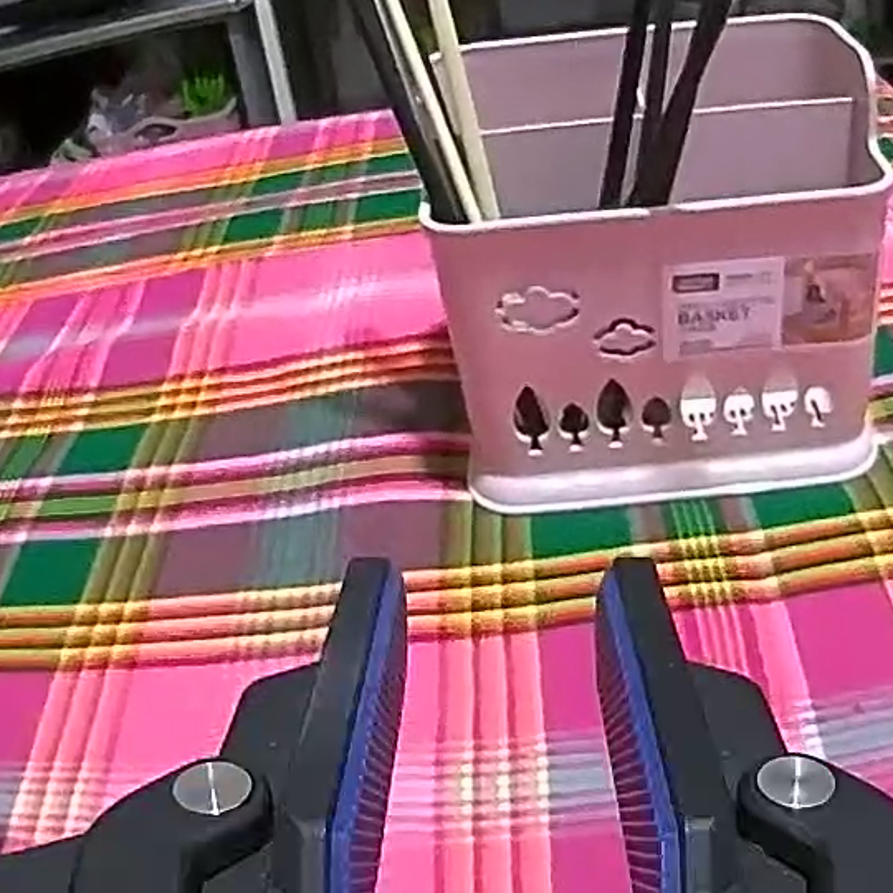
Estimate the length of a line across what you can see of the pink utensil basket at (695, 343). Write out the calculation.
Physical span ≈ 13.9 cm
Edges: (440, 286), (881, 239)
Apparent span = √((881 - 440)² + (286 - 239)²) = 443 px
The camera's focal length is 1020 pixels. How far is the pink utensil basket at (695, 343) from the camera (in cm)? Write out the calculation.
Distance from the camera = focal length · physical span / apparent span = 1020 · 13.9 / 443 = 32.0 cm
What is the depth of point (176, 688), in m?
0.31
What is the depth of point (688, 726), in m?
0.09
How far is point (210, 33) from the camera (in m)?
1.38
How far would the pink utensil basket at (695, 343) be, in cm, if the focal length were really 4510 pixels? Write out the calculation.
Distance from the camera = focal length · physical span / apparent span = 4510 · 13.9 / 443 = 141.5 cm
